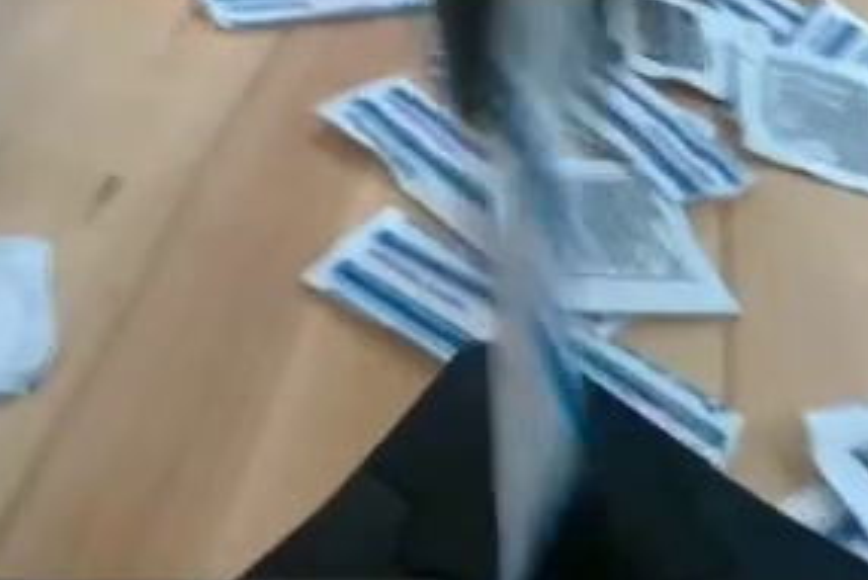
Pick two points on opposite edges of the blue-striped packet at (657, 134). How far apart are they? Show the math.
Real span ≈ 4.9 cm
Edges: (596, 85), (733, 196)
Span in the image = √((733 − 596)² + (196 − 85)²) = 176 px
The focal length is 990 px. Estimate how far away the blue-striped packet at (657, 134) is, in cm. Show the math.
Distance from the camera = focal length × real span / span in the image = 990 × 4.9 / 176 = 27.6 cm
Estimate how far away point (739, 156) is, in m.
0.273
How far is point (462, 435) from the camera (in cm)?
8.1
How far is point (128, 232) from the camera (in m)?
0.206
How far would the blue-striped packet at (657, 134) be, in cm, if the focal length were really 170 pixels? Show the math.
Distance from the camera = focal length × real span / span in the image = 170 × 4.9 / 176 = 4.7 cm
